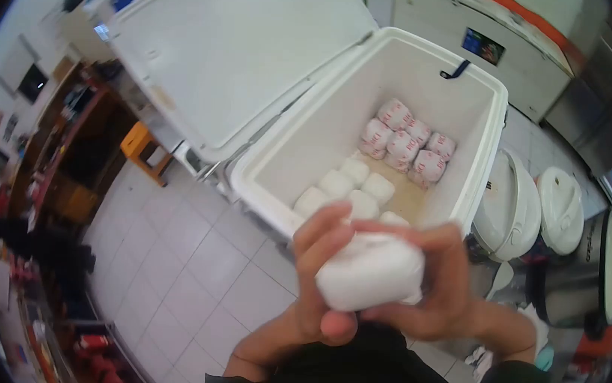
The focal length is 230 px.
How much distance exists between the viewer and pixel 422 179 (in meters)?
0.535

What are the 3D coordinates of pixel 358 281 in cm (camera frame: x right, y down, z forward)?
(3.0, 5.3, 12.6)

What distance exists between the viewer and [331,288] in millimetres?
132

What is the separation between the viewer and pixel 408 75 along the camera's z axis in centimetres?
46.9

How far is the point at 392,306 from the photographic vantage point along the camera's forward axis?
5.42 inches

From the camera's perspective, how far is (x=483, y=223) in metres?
0.357

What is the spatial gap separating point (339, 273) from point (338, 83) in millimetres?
335

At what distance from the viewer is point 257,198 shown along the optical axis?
29.1 centimetres

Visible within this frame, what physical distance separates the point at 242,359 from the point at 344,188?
401 mm

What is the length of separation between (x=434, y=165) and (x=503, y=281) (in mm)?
437

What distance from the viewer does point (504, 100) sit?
29.2 cm

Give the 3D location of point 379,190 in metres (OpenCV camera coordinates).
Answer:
(0.179, -0.003, 0.538)

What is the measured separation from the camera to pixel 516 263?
460 mm

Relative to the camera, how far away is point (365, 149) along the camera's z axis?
60.6cm

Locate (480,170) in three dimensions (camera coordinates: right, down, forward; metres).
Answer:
(0.255, -0.031, 0.266)
